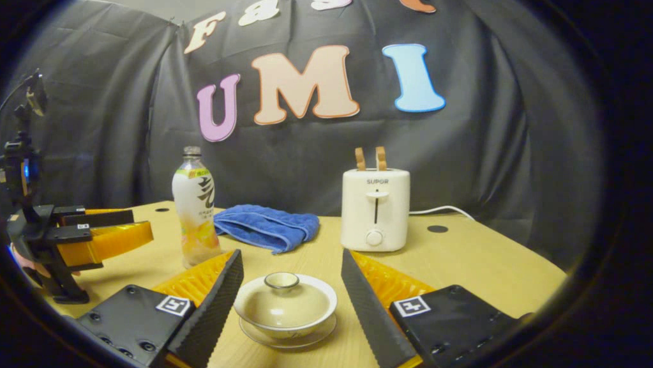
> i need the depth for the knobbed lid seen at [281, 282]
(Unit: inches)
5.9 inches.
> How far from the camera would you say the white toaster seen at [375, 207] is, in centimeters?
36.4 centimeters.
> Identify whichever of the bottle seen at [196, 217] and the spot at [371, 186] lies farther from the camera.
The spot at [371, 186].
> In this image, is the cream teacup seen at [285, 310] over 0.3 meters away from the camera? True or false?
False.
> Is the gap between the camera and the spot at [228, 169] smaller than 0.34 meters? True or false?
False.
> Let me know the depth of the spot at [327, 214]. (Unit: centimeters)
70.0 centimeters.
